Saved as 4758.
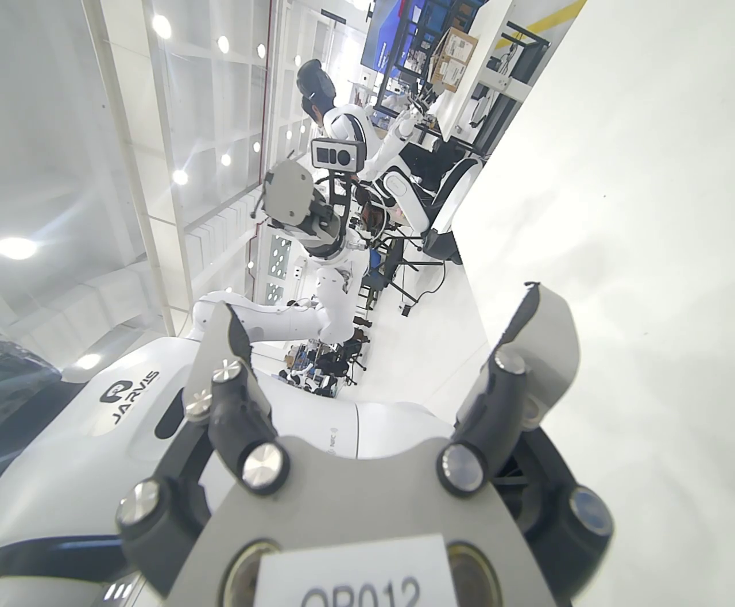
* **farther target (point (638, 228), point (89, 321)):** point (89, 321)
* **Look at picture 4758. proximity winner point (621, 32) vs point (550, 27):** point (621, 32)
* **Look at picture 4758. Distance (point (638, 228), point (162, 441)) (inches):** 21
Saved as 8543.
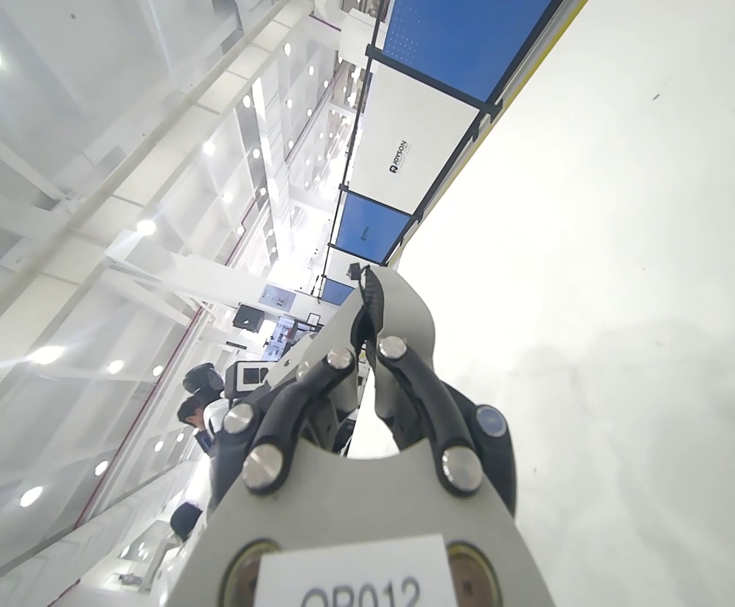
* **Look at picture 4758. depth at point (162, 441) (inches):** 12
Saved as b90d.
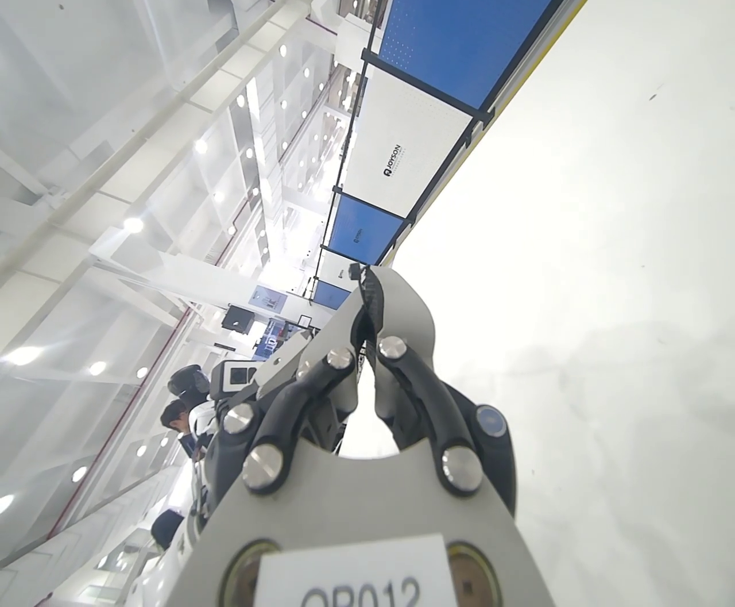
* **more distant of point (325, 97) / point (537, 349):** point (325, 97)
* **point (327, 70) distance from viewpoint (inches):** 222
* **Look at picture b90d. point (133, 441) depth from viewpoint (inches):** 171
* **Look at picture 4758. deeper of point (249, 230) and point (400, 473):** point (249, 230)
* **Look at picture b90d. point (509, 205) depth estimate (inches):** 11
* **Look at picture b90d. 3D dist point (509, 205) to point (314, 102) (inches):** 272
